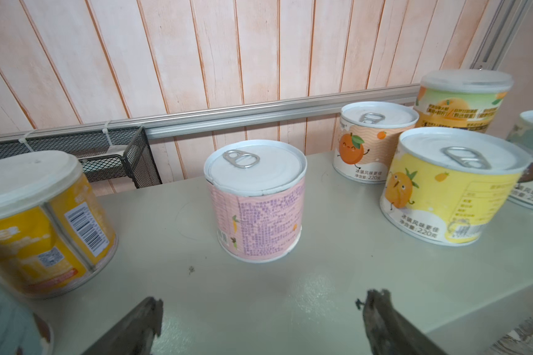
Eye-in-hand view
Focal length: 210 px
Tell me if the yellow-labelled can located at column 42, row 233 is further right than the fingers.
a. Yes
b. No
b.

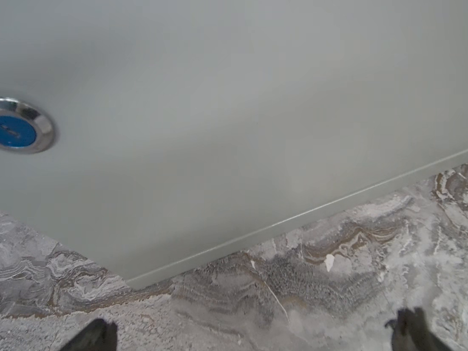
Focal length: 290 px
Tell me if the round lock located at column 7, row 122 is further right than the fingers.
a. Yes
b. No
b.

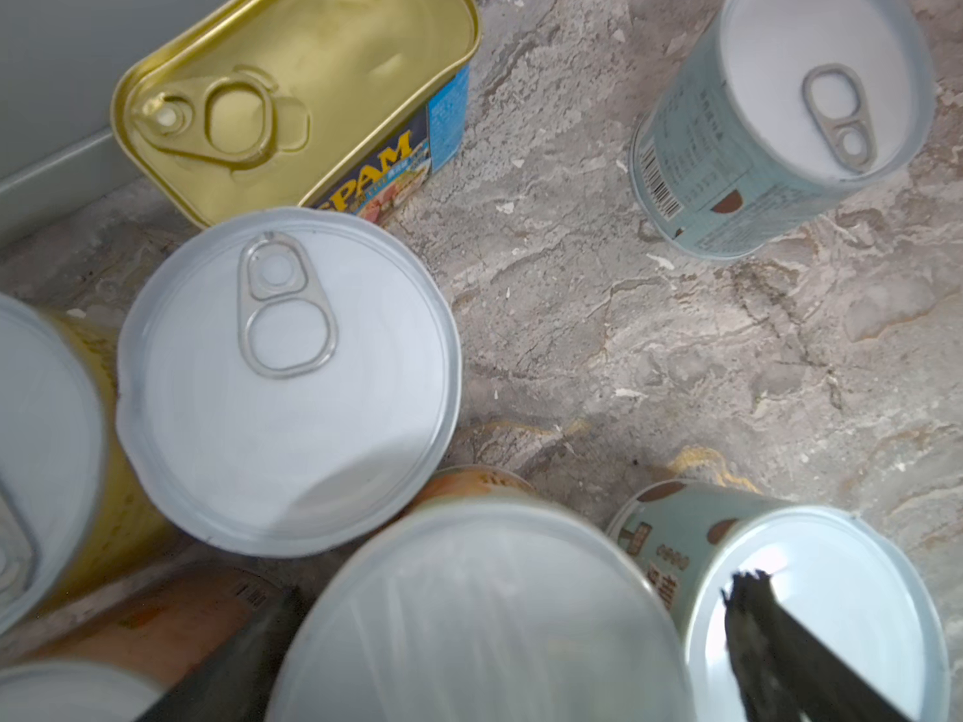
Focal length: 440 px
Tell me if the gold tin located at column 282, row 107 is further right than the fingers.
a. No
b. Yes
a.

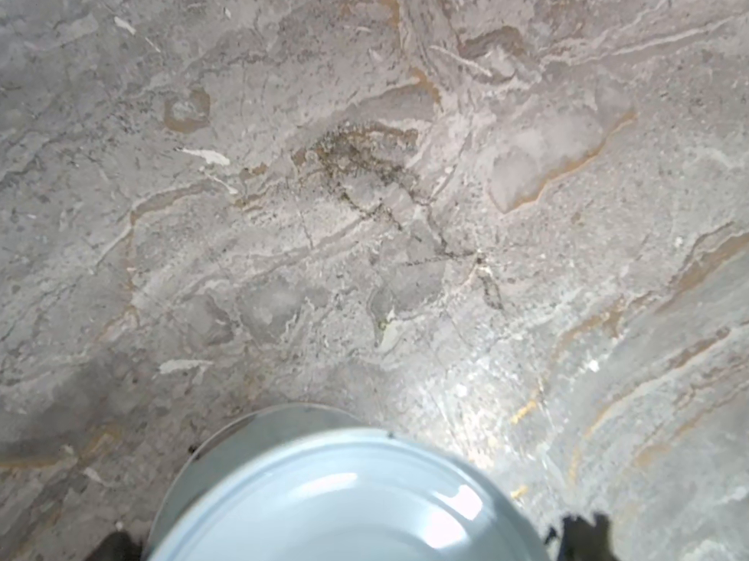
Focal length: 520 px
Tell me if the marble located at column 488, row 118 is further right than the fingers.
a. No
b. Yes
b.

